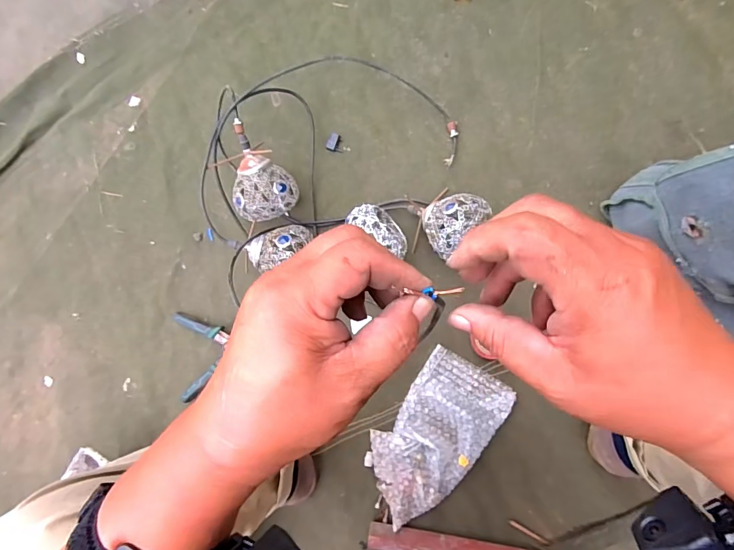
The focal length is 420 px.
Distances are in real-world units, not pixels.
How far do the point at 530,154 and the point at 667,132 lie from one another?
21.0 centimetres

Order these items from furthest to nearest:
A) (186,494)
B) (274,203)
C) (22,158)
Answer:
(22,158)
(274,203)
(186,494)

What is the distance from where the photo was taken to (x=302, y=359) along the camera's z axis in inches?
7.06

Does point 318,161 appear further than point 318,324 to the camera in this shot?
Yes

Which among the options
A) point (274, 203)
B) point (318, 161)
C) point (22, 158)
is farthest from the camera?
point (22, 158)

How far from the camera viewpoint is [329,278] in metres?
0.186

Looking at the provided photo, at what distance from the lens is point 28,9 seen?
83.9 cm

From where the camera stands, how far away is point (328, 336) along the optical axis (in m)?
0.188

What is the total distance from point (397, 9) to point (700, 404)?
2.513ft

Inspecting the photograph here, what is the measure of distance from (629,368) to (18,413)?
38.95 inches

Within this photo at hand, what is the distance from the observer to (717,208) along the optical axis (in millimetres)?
408

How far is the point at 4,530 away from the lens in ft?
0.919

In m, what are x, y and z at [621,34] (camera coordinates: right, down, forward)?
(0.415, -0.393, 0.686)

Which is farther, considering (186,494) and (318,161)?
(318,161)

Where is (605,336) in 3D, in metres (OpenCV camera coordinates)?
(0.095, 0.024, 0.167)

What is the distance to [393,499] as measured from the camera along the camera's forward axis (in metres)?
0.648

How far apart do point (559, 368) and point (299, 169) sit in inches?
24.03

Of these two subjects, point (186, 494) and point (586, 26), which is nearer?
point (186, 494)

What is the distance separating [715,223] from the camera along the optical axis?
414 mm

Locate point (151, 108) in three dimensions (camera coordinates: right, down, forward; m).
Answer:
(-0.408, -0.314, 0.793)

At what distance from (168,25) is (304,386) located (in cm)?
88.3

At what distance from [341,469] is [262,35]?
776 mm

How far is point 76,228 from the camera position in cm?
78.7
